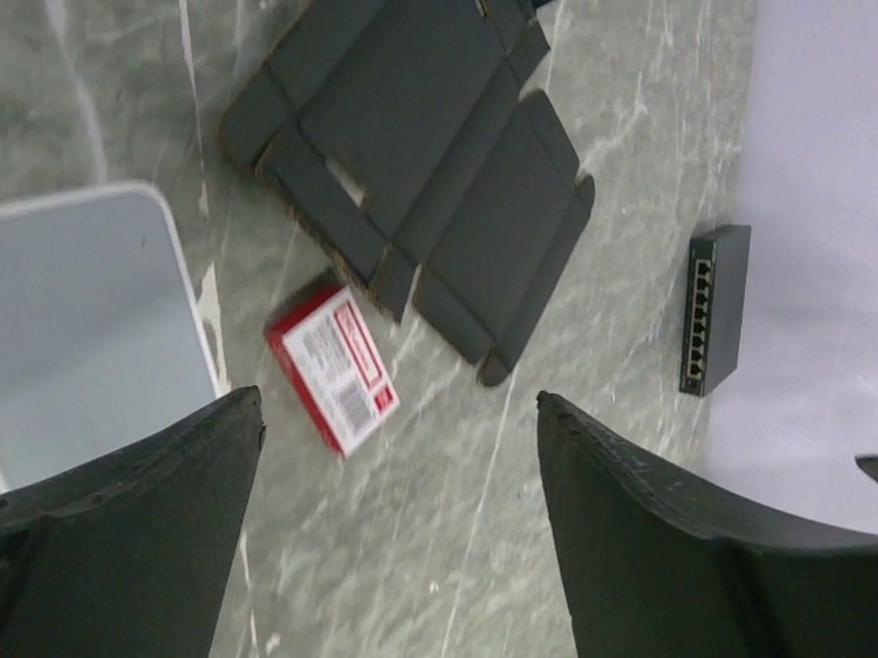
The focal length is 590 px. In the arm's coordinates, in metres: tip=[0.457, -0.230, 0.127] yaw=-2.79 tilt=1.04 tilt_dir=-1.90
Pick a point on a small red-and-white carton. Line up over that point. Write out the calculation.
Small red-and-white carton: pixel (323, 348)
Going straight down, the gripper lands at: (195, 347)
Gap right in the picture ≈ 0.047 m
Gap up in the picture ≈ -0.005 m
Picture right, in the arm's axes = (cos(yaw), sin(yaw)) = (cos(-2.79), sin(-2.79)) = (-0.939, -0.344)
Picture up, in the arm's axes = (-sin(yaw), cos(yaw)) = (0.344, -0.939)
Move = gap right × picture right + gap up × picture up = 0.047 × (-0.939, -0.344) + (-0.005) × (0.344, -0.939) = (-0.046, -0.011) m
Target = tip + move = (0.457, -0.230) + (-0.046, -0.011) = (0.411, -0.241) m
Length of the move = √((-0.046)² + (-0.011)²) = 0.047 m
Lined up before moving (within 0.02 m)? 0.047 ≥ 0.02, so no
